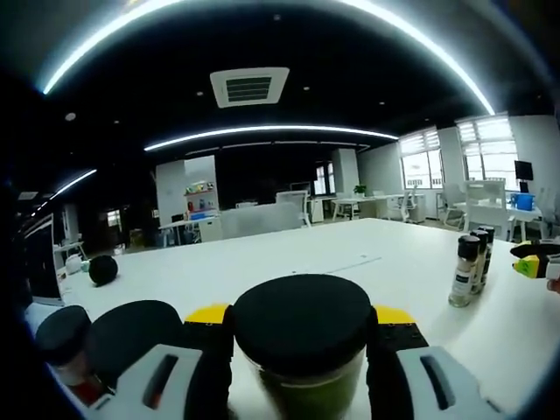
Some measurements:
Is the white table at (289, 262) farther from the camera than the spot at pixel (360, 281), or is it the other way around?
The white table at (289, 262).

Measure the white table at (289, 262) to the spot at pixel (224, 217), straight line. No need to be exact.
Looks like 0.6 metres.

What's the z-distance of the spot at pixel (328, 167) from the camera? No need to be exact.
5.9 metres, roughly.

